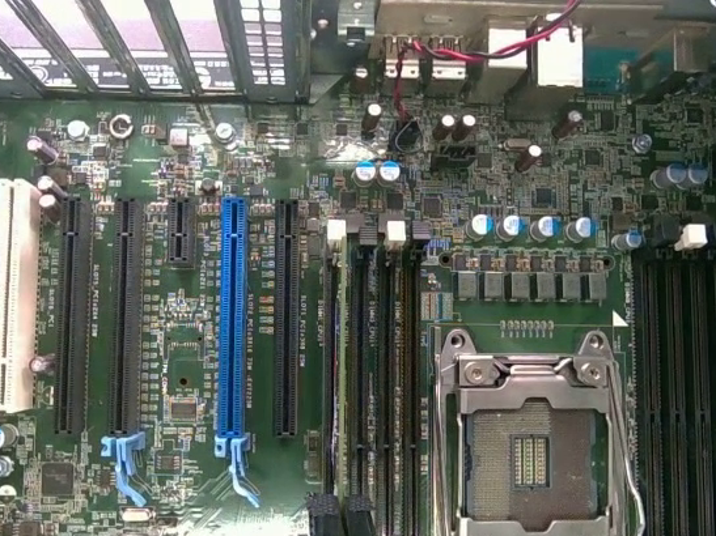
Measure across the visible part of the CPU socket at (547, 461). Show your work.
Actual size ≈ 7.9 cm
Edges: (431, 459), (631, 463)
Apparent size = √((631 - 431)² + (463 - 459)²) = 200 px
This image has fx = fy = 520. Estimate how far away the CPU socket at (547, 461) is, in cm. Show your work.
Distance = focal length · actual size / apparent size = 520 · 7.9 / 200 = 20.5 cm
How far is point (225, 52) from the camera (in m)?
0.18
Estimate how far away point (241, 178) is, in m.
0.21
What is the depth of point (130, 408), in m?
0.20
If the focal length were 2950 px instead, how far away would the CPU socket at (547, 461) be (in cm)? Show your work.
Distance = focal length · actual size / apparent size = 2950 · 7.9 / 200 = 116.5 cm
